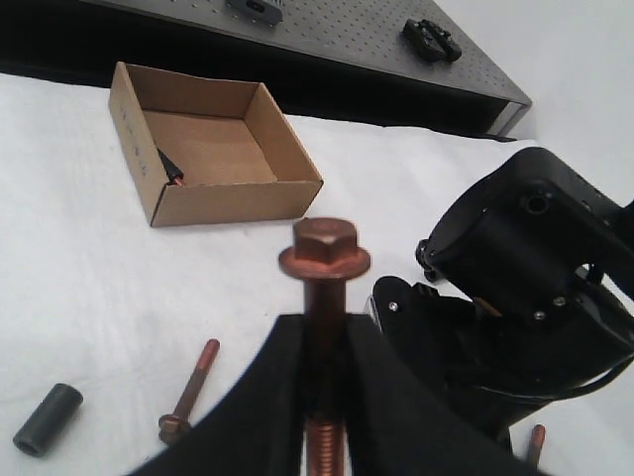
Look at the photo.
**How far is the spot at (574, 275) located from the spot at (130, 332)? In mm, please. Number only.**
266

**How far from the rusty copper bolt at (323, 328) is the spot at (474, 22)? In mm, please. Number only.**
1043

**what is distance of the rusty copper bolt at (323, 328) to the camera
In mm, please. Number only.**
103

**Which one is more in the foreground, the spot at (574, 275) or the spot at (338, 22)?**
spot at (574, 275)

**Which one is more in the foreground, the spot at (130, 332) or the spot at (322, 449)?**
spot at (322, 449)

**Can you tell how far the spot at (474, 22) is from the camera? In mm, please. Number only.**
1003

**what depth is the spot at (608, 122) at
In mm, please. Number only.**
807

**Where along the depth axis is the spot at (266, 227), counting from the camera? In mm, please. Number only.**
451

